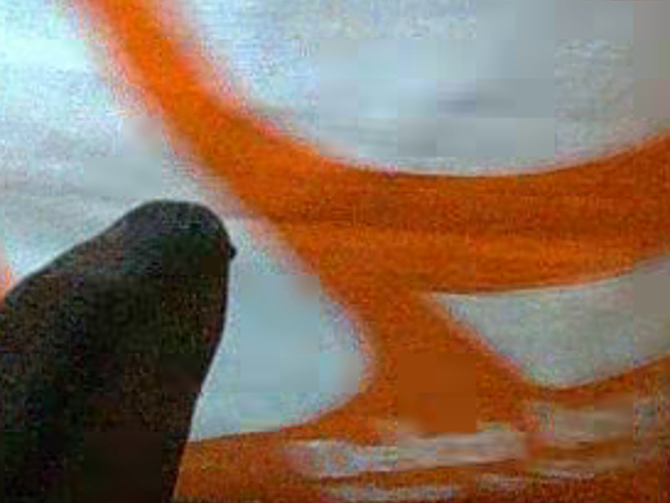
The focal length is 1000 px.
- Give the depth of the spot located at (379, 11) relative to the camera. Tell me briefly.
- About 16.9 cm from the camera.
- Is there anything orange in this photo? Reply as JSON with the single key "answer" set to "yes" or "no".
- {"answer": "yes"}
- From this vantage point, how far off is the spot at (305, 325)? Answer in a sentence.
- That's 22.7 cm.
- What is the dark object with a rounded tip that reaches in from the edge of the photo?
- It appears to be a finger of the gripper.
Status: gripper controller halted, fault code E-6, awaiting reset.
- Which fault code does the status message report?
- E-6
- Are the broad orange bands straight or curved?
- Curved
- need distance the spot at (433, 374) to the spot located at (379, 11)
Tell me briefly.
- Approximately 9.7 cm.
